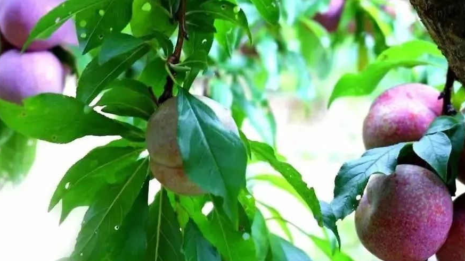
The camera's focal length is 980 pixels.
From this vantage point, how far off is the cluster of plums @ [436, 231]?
I'd say 47.7 cm.
